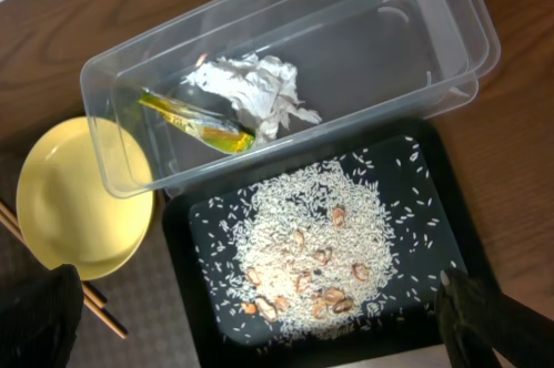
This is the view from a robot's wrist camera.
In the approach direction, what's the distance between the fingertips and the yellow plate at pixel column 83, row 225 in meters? 0.29m
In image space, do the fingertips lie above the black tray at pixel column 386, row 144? no
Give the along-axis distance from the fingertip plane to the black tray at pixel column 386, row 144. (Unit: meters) 0.25m
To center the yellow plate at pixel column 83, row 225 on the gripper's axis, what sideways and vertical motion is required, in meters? 0.20m left, 0.17m down
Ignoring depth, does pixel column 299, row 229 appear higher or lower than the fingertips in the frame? higher
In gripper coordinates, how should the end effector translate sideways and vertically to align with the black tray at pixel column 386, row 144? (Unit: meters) 0.13m right, 0.05m down
